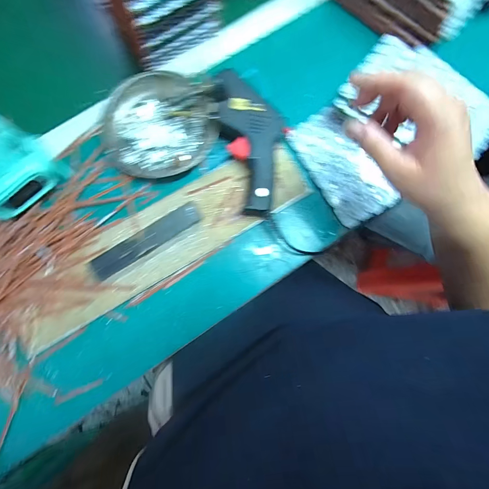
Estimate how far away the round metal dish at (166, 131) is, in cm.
34.3
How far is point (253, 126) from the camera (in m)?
0.32
